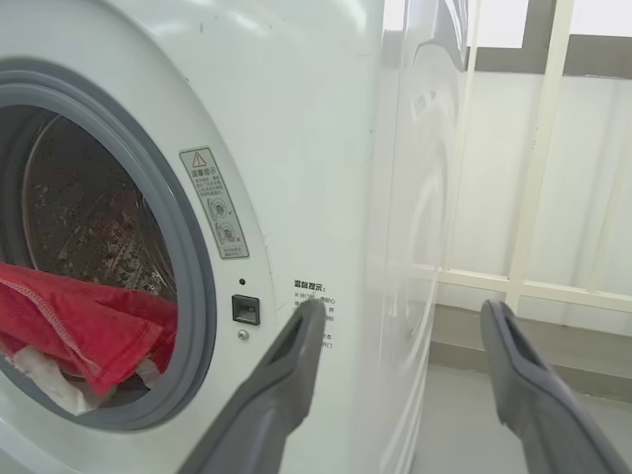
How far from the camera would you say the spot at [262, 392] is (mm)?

78 millimetres.

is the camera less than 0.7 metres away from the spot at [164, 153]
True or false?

True.

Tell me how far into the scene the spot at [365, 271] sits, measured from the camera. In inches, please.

9.8 inches.

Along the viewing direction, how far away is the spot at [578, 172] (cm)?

96.8 centimetres.

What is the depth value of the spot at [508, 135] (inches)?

38.8 inches.

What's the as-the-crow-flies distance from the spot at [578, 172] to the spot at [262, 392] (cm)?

116.3 centimetres.

